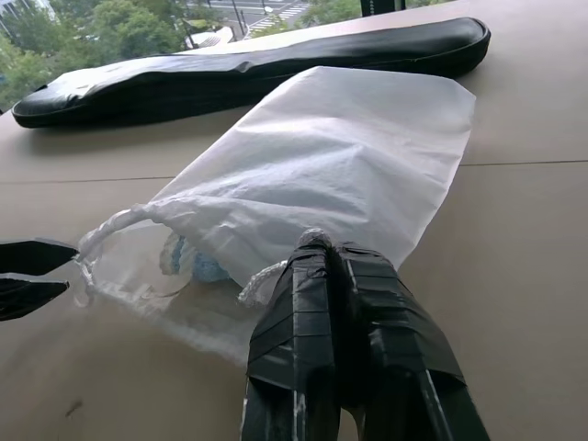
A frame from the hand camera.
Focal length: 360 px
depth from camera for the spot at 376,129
That's 219 mm.
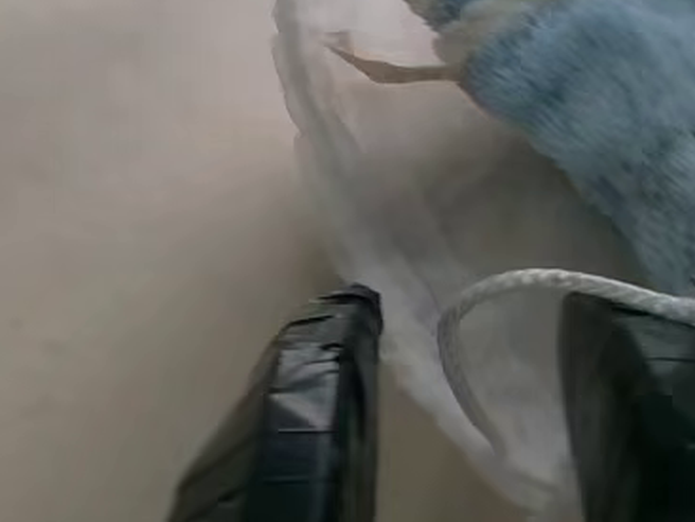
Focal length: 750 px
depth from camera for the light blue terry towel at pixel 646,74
That's 110 mm.
